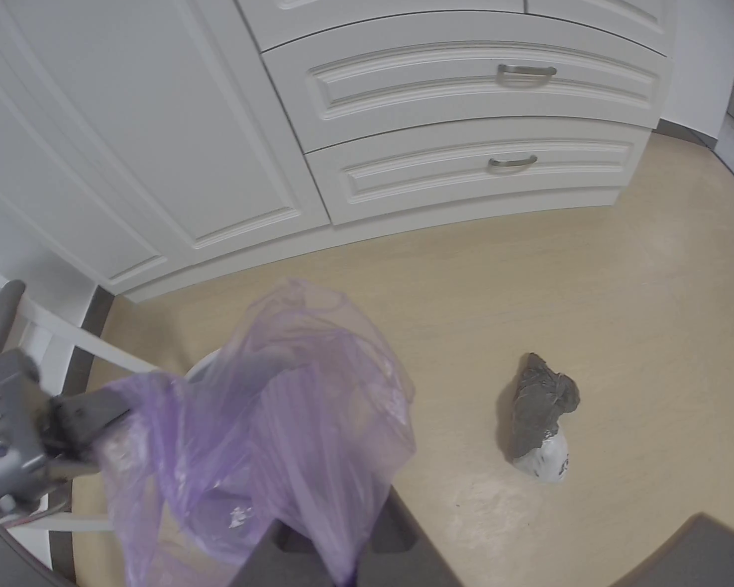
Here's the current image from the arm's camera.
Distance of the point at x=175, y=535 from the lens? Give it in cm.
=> Approximately 30.7 centimetres
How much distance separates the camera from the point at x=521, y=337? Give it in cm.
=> Approximately 44.7 centimetres
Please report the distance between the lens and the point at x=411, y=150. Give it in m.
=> Approximately 0.450 metres
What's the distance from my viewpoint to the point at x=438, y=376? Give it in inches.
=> Approximately 17.2 inches
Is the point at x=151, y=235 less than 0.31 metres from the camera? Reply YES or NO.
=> NO
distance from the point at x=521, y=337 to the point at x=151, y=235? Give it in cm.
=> Approximately 84.5 centimetres
